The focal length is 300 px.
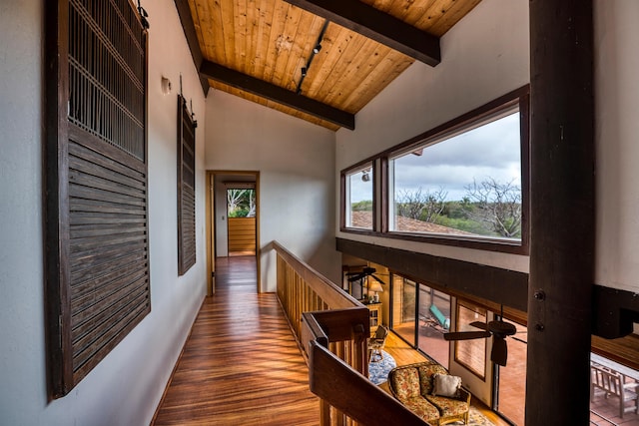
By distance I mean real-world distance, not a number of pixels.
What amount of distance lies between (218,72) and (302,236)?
334cm

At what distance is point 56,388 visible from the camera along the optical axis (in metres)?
1.02

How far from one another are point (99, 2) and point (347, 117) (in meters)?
4.46

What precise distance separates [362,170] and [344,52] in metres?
2.11

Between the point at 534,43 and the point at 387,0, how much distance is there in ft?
5.63

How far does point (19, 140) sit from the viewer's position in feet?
2.90

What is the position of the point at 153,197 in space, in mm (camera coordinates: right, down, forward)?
(-1231, -118, 2219)

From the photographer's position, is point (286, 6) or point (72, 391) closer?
point (72, 391)

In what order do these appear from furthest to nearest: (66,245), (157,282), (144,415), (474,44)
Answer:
(474,44) > (157,282) > (144,415) > (66,245)

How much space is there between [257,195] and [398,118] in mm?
3125

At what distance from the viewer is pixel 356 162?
5.37m

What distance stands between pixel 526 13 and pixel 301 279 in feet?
9.39

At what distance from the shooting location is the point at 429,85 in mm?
3355

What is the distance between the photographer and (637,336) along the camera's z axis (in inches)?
81.2

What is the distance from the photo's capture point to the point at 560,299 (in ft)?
4.82

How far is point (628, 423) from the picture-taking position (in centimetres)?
392

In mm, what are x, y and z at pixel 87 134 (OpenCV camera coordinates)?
(-956, -325, 1233)

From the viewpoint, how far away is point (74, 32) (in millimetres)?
1159

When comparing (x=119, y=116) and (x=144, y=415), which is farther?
(x=144, y=415)

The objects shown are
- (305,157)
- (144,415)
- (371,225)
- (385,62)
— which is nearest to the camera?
(144,415)

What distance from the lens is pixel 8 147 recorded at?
2.75 feet

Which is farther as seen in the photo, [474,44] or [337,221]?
[337,221]

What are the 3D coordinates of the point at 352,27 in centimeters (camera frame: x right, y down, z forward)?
(33, -183, 295)
